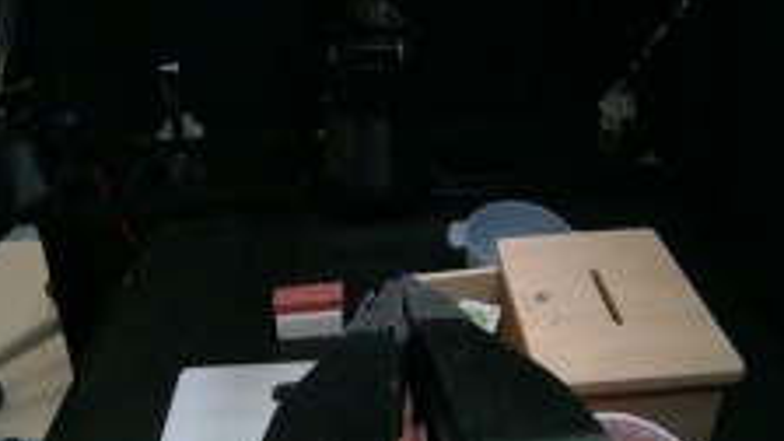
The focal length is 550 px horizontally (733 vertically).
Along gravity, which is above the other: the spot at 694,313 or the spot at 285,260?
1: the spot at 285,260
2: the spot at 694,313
2
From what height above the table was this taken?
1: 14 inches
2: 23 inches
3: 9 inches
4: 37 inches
1
